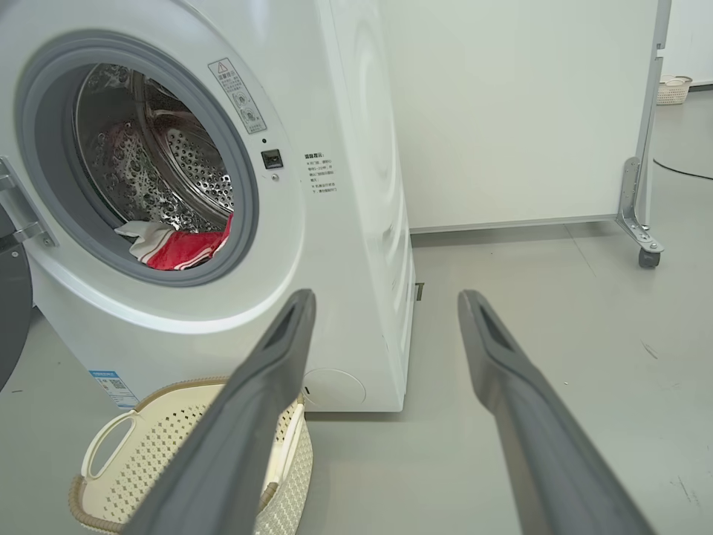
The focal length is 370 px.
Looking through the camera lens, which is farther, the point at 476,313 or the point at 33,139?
the point at 33,139

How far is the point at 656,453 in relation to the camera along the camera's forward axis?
1.630ft

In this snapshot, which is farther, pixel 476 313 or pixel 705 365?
pixel 705 365

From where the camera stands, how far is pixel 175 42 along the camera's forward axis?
0.399 meters

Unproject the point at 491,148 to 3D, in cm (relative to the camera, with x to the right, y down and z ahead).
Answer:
(35.1, -31.6, 96.9)

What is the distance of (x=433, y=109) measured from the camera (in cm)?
95.2

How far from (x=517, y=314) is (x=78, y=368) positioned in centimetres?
114.3

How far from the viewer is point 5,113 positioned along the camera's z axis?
0.477 m

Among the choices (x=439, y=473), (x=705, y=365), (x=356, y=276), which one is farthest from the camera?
(x=705, y=365)

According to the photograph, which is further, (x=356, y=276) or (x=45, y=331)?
(x=45, y=331)

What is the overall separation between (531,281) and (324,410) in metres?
0.629

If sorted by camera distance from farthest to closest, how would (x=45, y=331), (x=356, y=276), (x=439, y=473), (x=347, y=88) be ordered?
(x=45, y=331), (x=439, y=473), (x=356, y=276), (x=347, y=88)

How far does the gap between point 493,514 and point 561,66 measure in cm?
93.9

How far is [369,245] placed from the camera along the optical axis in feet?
1.546

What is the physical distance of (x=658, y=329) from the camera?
705 mm

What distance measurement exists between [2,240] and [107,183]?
0.165m

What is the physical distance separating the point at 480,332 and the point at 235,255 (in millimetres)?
472

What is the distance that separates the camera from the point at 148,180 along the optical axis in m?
0.634

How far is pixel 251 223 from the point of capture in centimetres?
48.9

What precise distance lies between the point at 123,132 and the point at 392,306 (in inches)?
20.18

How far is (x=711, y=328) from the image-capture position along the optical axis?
67.9 centimetres

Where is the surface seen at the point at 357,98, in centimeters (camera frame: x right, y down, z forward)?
(0.0, -21.3, 47.2)

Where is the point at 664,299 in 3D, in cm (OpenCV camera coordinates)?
(68.8, 6.9, 77.6)
